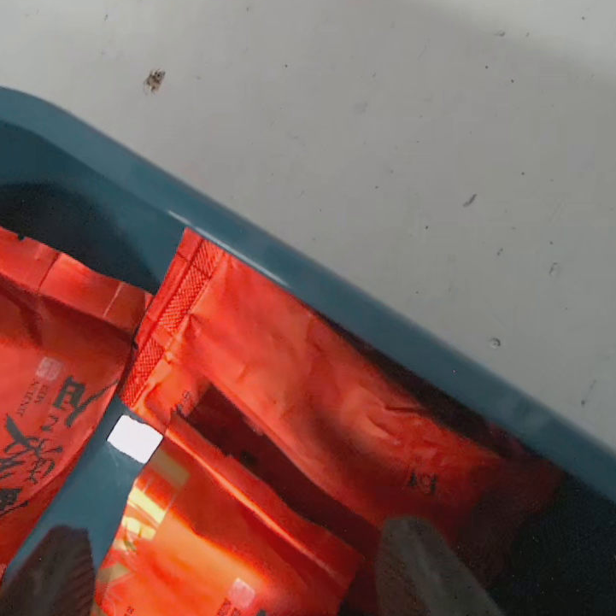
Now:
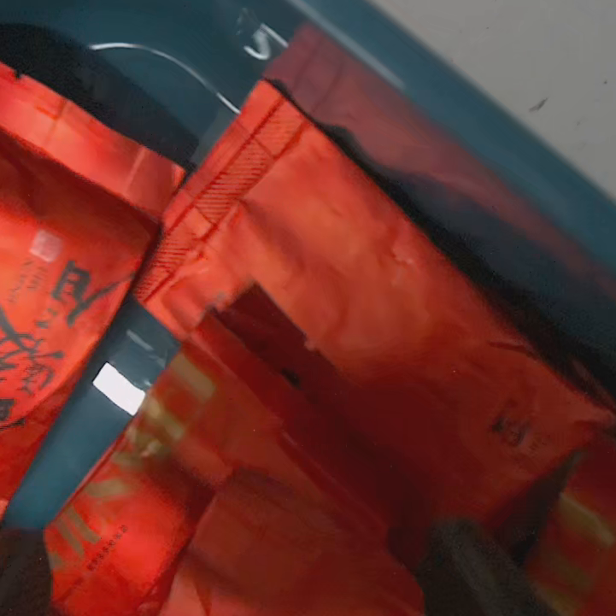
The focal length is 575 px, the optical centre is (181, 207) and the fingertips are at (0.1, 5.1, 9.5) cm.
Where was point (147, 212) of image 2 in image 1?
[126, 330]
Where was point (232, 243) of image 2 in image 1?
[189, 350]
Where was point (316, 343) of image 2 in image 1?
[263, 426]
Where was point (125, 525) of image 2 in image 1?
[130, 605]
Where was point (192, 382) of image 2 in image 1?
[168, 471]
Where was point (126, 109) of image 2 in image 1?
[103, 244]
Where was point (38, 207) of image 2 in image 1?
[39, 338]
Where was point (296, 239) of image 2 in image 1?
[236, 342]
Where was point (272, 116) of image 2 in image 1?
[201, 248]
